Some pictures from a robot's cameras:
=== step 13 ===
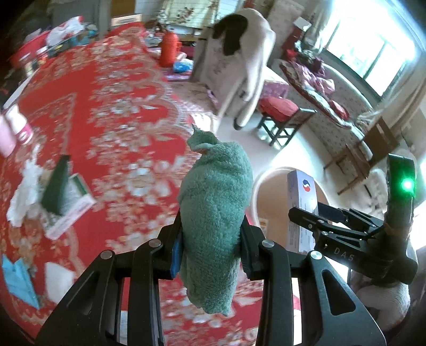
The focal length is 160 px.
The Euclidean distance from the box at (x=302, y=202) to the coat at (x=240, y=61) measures 25 inches.
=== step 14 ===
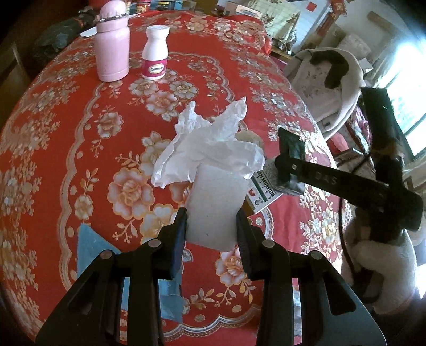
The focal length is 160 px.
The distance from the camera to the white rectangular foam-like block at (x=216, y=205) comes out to 4 inches.
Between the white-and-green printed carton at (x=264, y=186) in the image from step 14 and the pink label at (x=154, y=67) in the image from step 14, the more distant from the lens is the pink label.
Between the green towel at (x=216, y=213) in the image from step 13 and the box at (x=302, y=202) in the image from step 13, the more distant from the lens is the box.
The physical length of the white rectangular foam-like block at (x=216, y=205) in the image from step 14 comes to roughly 2 inches.
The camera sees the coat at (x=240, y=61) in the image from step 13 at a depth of 22 inches.
